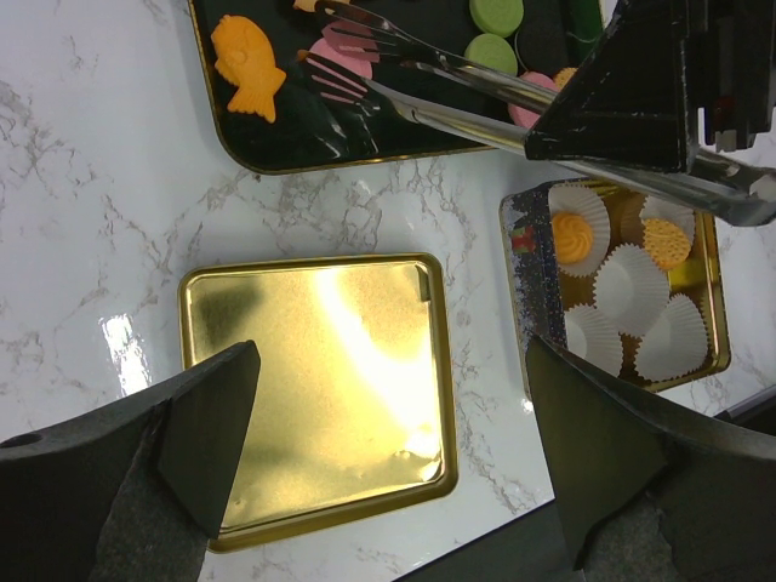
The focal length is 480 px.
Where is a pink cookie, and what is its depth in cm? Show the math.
Location: (361, 67)
Edges: (314, 43), (372, 71)
Apparent span = √((372 − 314)² + (71 − 43)²) = 64 px
Actual span ≈ 4.2 cm
Distance from the camera = focal length × actual span / apparent span = 480 × 4.2 / 64 = 31.5 cm
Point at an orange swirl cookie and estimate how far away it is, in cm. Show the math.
Location: (572, 233)
Edges: (572, 214), (572, 263)
Apparent span = 263 − 214 = 49 px
Actual span ≈ 3.9 cm
Distance from the camera = focal length × actual span / apparent span = 480 × 3.9 / 49 = 38.2 cm
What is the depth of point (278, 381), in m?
0.307
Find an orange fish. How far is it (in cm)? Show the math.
Location: (244, 49)
Edges: (223, 76), (274, 61)
Apparent span = √((274 − 223)² + (76 − 61)²) = 53 px
Actual span ≈ 3.2 cm
Distance from the camera = focal length × actual span / apparent span = 480 × 3.2 / 53 = 29.0 cm
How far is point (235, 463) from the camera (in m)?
0.128
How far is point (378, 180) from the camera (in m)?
0.336
